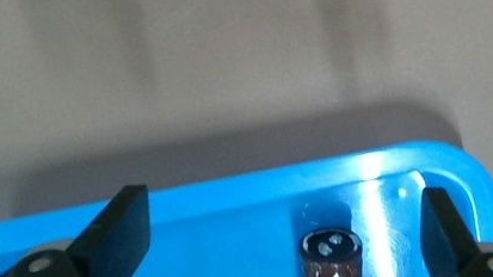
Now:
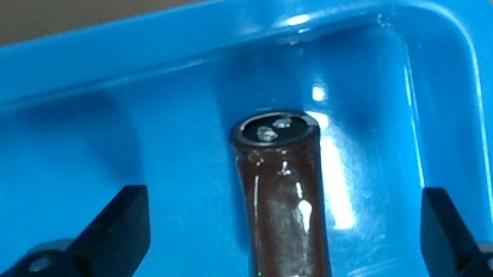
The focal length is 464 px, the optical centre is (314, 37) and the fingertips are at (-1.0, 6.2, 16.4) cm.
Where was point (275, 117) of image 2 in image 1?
[330, 233]
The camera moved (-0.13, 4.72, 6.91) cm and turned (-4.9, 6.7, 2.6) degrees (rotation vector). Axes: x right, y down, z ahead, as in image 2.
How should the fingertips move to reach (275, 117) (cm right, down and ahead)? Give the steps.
In image 1: (330, 233)
Lens distortion: small
Corrected for the turn = (330, 233) rotated by (4.9, -6.7, -2.6) degrees = (284, 188)
Disparity in y = 188 - 117 = 71 px
Pixels from centre = 188 - 37 = 151 px
Depth = (focal length * move down - pixels from centre * move ahead) / disparity = (464 * 4.72 - 151 * 6.91) / 71 = (2190.08 - 1043.41) / 71 = 1146.67 / 71 = 16.2 cm
Right of the camera = (x - centre x) * depth / focal length = (275 - 314) * 16.2 / 464 = -1.4 cm
Down from the camera = (y - centre y) * depth / focal length = (117 - 37) * 16.2 / 464 = 2.8 cm
From the fingertips = (right, down, depth) - fingertips = (-1.4, 2.8, 16.2) - (-1.0, 6.2, 16.4) = (-0.4, -3.4, -0.2) cm
Between the fingers? no
